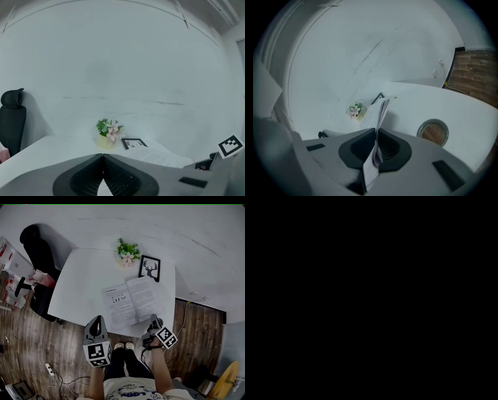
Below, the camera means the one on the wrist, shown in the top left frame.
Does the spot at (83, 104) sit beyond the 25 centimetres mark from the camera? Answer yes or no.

Yes.

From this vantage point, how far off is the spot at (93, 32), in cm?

About 63 centimetres.

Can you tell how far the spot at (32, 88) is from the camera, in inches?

About 19 inches.

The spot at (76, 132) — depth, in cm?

About 55 centimetres.

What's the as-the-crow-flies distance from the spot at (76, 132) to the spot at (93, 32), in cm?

About 85 centimetres.

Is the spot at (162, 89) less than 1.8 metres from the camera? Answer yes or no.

Yes.

